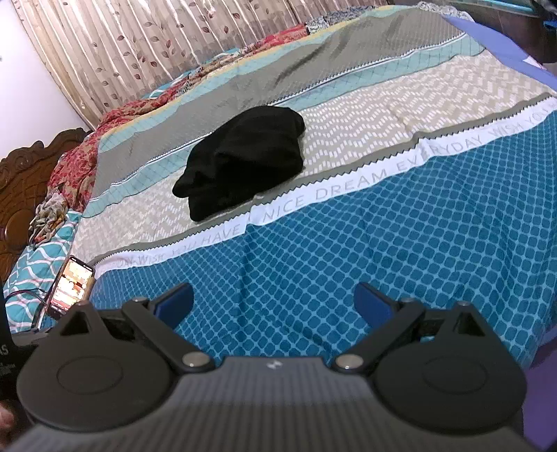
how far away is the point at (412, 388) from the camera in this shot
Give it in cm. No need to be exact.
4 centimeters
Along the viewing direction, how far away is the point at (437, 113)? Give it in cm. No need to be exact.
32 centimeters
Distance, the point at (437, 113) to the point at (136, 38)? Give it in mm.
1564 millimeters
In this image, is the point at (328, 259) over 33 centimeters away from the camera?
no
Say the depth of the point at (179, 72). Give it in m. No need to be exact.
1.25 meters
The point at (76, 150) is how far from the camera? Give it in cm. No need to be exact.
103 centimeters
